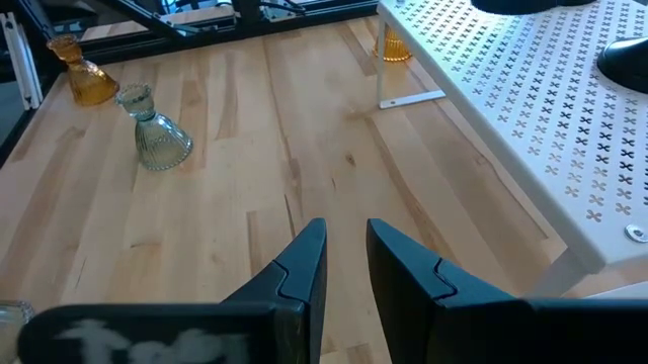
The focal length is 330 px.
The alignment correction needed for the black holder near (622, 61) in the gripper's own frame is 20.3 cm to the right and 5.4 cm up.
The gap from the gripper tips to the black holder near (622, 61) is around 26.0 cm.
